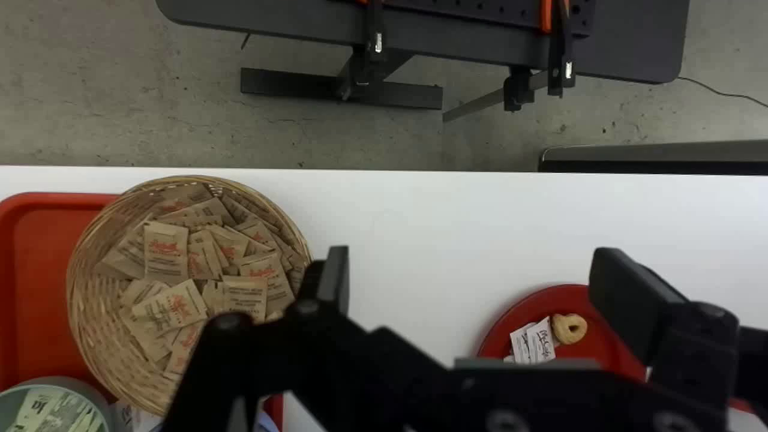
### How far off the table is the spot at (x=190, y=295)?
1.9 inches

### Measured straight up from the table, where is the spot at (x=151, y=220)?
2.1 inches

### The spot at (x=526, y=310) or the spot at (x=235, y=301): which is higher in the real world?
The spot at (x=235, y=301)

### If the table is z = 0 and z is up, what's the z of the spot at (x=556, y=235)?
0.0 inches

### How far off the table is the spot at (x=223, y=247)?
2.1 inches

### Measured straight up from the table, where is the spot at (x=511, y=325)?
0.8 inches

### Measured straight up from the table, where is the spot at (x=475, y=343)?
0.0 inches

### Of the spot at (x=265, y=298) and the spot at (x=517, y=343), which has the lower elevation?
The spot at (x=517, y=343)

